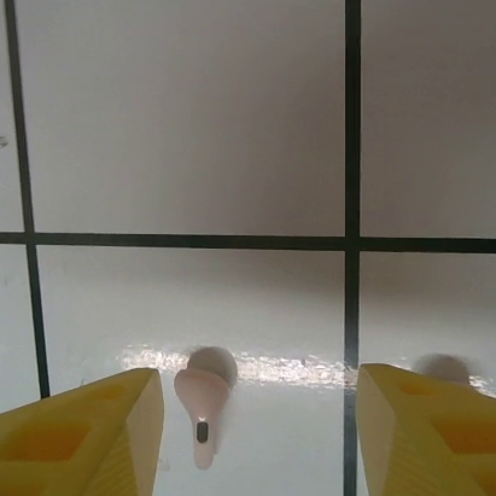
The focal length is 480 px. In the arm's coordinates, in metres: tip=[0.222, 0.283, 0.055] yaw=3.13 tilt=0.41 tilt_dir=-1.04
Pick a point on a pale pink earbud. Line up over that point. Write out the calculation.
Pale pink earbud: pixel (200, 396)
Going straight down, the gripper lands at: (291, 316)
Error right in the image ≈ -0.028 m
Error up in the image ≈ -0.026 m
Image right, in the arm's axes = (cos(yaw), sin(yaw)) = (cos(3.13), sin(3.13)) = (-1.000, 0.012)
Image up, in the arm's axes = (-sin(yaw), cos(yaw)) = (-0.012, -1.000)
Move = error right * image right + error up * image up = -0.028 * (-1.000, 0.012) + (-0.026) * (-0.012, -1.000) = (0.028, 0.026) m
Goal = tip + move = (0.222, 0.283) + (0.028, 0.026) = (0.250, 0.309) m
Distance to move = sqrt(0.028^2 + 0.026^2) = 0.038 m
Lined up before moving (within 0.02 m)? 0.038 >= 0.02, so no
